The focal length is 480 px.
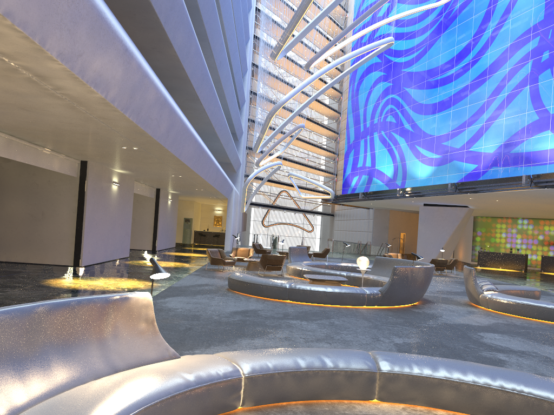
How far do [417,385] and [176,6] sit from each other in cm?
968

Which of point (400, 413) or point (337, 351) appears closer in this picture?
point (400, 413)

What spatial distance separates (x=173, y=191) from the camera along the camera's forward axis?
27.9 metres

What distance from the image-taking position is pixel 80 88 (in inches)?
268

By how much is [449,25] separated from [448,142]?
24.0 feet

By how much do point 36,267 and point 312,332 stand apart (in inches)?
404

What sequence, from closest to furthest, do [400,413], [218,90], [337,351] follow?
1. [400,413]
2. [337,351]
3. [218,90]

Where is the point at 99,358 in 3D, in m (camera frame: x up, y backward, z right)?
(-1.08, -3.83, -1.42)

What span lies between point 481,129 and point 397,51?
1159 cm

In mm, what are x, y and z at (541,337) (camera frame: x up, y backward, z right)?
(-2062, -8692, 4800)

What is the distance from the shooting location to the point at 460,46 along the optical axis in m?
28.2

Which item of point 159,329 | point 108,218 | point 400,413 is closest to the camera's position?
point 400,413

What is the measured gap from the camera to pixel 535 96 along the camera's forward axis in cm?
2275

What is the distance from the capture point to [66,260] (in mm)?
15460

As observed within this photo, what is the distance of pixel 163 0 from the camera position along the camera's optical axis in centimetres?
1004

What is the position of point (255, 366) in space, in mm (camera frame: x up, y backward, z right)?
(-1289, -4324, -198)

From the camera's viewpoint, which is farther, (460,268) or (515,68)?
(460,268)

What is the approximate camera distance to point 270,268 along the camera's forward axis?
651 inches

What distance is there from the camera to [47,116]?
892cm

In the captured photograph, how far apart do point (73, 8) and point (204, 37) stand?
48.8ft

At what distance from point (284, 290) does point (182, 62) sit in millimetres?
6925

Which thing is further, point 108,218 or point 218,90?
point 218,90

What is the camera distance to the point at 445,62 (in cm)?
2934
